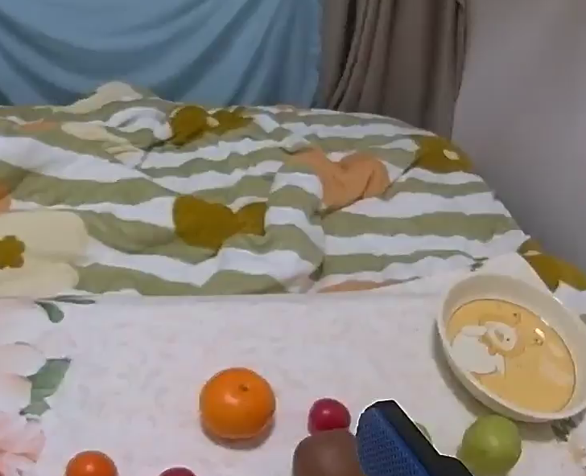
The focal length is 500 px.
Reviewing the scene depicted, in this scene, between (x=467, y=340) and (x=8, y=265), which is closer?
(x=467, y=340)

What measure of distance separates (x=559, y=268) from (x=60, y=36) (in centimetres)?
149.3

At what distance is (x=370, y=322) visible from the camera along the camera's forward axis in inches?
19.64

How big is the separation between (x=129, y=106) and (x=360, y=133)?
63.0cm

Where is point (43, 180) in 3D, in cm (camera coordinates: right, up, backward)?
(-50.0, 12.3, -91.4)

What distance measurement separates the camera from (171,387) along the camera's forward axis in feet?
1.30

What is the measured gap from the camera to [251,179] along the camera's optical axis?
104.6 cm

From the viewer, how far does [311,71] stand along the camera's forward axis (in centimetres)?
166.0

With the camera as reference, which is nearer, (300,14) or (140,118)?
(140,118)

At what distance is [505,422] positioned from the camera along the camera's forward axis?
35.8cm

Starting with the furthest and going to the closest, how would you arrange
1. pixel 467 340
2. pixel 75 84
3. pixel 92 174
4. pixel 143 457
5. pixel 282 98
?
pixel 282 98 > pixel 75 84 > pixel 92 174 > pixel 467 340 > pixel 143 457

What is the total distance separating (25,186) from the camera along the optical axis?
0.89m

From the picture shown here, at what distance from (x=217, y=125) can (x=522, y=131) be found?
830 mm

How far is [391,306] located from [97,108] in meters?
1.03

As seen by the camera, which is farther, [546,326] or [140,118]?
[140,118]

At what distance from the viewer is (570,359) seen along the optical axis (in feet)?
1.57

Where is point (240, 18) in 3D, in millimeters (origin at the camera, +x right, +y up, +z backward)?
(-138, 717, -1516)

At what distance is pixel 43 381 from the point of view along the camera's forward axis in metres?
0.37

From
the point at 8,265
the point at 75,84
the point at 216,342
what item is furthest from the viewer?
the point at 75,84

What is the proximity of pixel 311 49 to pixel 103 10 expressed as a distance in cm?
69.2

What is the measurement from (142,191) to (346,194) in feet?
1.40

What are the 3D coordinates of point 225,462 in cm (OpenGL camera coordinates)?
(-4.4, -17.0, -34.7)

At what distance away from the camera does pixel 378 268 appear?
871mm
